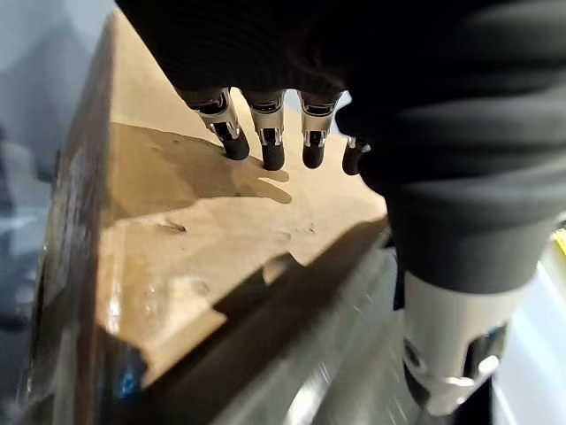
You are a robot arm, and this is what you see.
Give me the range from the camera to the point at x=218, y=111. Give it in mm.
120
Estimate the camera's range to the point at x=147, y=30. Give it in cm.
7.0
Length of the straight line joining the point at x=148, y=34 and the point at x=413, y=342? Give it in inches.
4.2
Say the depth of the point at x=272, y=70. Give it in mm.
75
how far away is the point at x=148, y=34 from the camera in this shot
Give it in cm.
7.1
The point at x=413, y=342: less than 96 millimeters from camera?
yep
